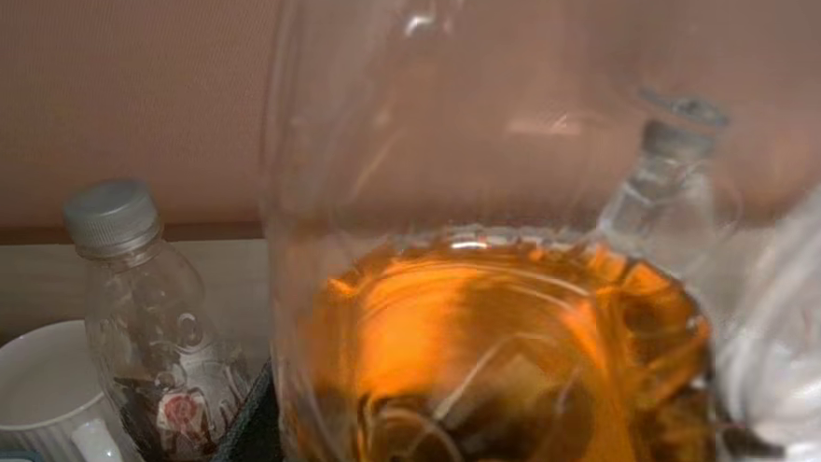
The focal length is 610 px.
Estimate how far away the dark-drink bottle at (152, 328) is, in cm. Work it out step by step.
True size ~ 5.5 cm
Edges: (93, 360), (205, 300)
Size in pixels = sqrt((205 - 93)**2 + (360 - 300)**2) = 127 px
Distance = focal length * true size / size in pixels = 610 * 5.5 / 127 = 26.4 cm
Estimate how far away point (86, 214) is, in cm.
23.6
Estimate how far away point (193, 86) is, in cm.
32.2
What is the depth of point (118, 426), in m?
0.344
